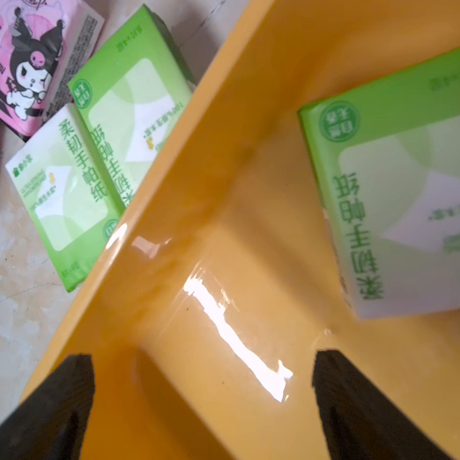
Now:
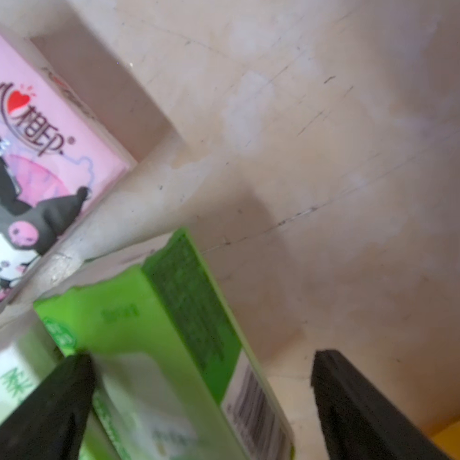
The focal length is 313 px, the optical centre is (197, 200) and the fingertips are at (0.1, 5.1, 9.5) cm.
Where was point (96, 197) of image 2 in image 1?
[69, 27]
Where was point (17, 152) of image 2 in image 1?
[28, 12]
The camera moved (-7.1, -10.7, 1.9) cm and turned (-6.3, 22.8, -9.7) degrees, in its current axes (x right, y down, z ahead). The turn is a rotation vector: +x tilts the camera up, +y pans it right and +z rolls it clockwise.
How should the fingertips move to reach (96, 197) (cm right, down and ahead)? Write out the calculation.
In image 1: (69, 27)
Lens distortion: small
Without the rotation = (69, 27) rotated by (6.3, -22.8, 9.7) degrees = (-85, -124)
Shift in y = -124 − 197 = -321 px
Pixels from centre = -124 − 200 = -324 px
Depth = (focal length × move down − pixels from centre × move ahead) ÷ shift = (313 × (-10.7) − (-324) × 1.9) ÷ (-321) = (-3349.1 − (-615.6)) ÷ (-321) = -2733.5 ÷ (-321) = 8.5 cm
Right of the camera = (x − centre x) × depth ÷ focal length = (96 − 197) × 8.5 ÷ 313 = -2.7 cm
Down from the camera = (y − centre y) × depth ÷ focal length = (197 − 200) × 8.5 ÷ 313 = -0.1 cm
From the fingertips = (right, down, depth) − fingertips = (-2.7, -0.1, 8.5) − (0.1, 5.1, 9.5) = (-2.8, -5.2, -1.0) cm
Between the fingers? no
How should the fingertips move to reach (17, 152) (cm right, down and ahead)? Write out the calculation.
In image 1: (28, 12)
Lens distortion: small
Without the rotation = (28, 12) rotated by (6.3, -22.8, 9.7) degrees = (-161, -182)
Shift in y = -182 − 152 = -334 px
Pixels from centre = -182 − 200 = -382 px
Depth = (focal length × move down − pixels from centre × move ahead) ÷ shift = (313 × (-10.7) − (-382) × 1.9) ÷ (-334) = (-3349.1 − (-725.8)) ÷ (-334) = -2623.3 ÷ (-334) = 7.9 cm
Right of the camera = (x − centre x) × depth ÷ focal length = (17 − 197) × 7.9 ÷ 313 = -4.5 cm
Down from the camera = (y − centre y) × depth ÷ focal length = (152 − 200) × 7.9 ÷ 313 = -1.2 cm
From the fingertips = (right, down, depth) − fingertips = (-4.5, -1.2, 7.9) − (0.1, 5.1, 9.5) = (-4.6, -6.3, -1.6) cm
Between the fingers? no
